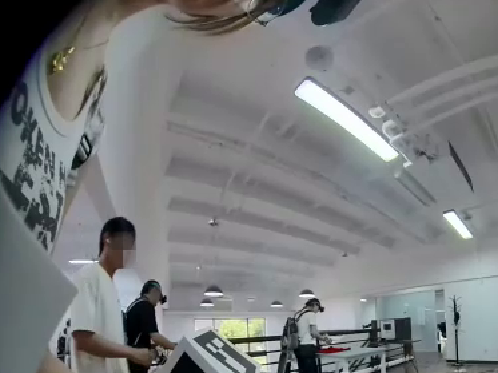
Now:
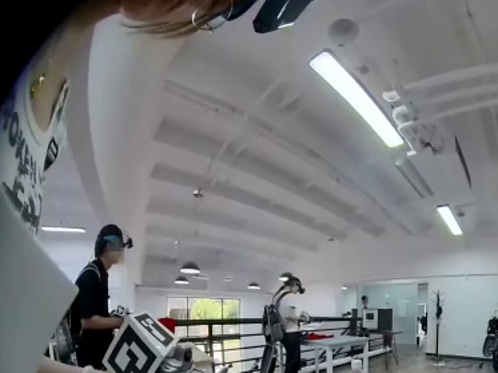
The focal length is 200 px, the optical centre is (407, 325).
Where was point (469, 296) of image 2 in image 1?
[485, 299]
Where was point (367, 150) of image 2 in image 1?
[366, 166]
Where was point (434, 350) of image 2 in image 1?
[454, 357]
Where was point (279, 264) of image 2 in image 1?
[299, 282]
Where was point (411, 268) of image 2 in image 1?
[427, 275]
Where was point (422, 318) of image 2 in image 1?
[442, 325]
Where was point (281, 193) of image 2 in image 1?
[292, 215]
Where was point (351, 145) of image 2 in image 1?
[352, 163]
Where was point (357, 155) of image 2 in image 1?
[358, 172]
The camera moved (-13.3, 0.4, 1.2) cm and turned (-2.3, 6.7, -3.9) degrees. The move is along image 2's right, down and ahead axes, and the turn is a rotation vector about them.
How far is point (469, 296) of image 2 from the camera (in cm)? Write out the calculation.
In image 1: (485, 299)
Lens distortion: small
Corrected for the turn = (485, 299) rotated by (2.3, -6.7, 3.9) degrees = (461, 296)
Parallax in x = 461 - 469 = -8 px, too small to triangulate
Depth ≈ 482.4 cm
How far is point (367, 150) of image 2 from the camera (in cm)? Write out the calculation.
In image 1: (366, 166)
Lens distortion: too large to triangulate
Depth ≈ 236.4 cm
